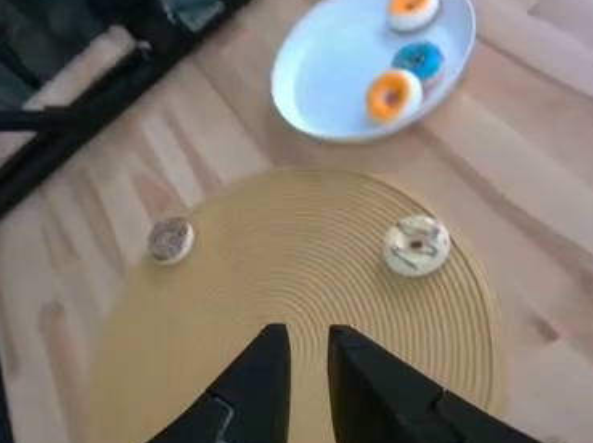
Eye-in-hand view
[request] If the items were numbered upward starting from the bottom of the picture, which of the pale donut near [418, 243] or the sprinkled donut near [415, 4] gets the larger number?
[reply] the sprinkled donut
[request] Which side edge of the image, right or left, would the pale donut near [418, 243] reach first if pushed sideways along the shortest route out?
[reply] right
